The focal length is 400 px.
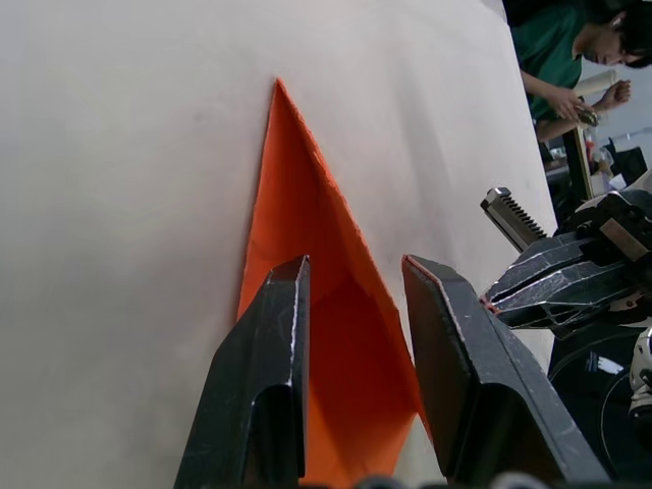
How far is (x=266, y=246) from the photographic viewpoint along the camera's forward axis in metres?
0.120

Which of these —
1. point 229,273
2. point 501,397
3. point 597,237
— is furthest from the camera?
point 597,237

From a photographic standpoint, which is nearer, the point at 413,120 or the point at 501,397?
the point at 501,397

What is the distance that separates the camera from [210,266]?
0.106 m

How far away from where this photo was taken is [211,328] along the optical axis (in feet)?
0.333

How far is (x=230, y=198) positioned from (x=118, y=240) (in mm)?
34

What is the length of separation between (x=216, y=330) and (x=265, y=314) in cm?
3.7

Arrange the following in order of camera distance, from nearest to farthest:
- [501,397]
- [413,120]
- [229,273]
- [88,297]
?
[501,397]
[88,297]
[229,273]
[413,120]

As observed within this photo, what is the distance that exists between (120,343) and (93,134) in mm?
46

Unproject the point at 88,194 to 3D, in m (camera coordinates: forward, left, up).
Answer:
(0.086, 0.052, 0.010)

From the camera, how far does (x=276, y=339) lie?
6.7 cm

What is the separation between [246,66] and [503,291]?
110 mm

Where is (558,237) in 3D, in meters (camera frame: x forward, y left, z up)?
(0.155, -0.088, 0.002)

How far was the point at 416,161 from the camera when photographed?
0.232 meters

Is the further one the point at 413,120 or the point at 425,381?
the point at 413,120

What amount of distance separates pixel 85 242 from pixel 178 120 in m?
0.041

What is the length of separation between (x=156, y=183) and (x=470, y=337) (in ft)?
0.258

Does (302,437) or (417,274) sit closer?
(302,437)

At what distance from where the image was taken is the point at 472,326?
6.8 centimetres

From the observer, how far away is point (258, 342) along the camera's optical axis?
0.067 m

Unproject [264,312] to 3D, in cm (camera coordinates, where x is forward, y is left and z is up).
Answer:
(7.2, 1.1, -1.2)

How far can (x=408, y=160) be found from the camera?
223mm

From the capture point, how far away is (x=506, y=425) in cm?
6.1
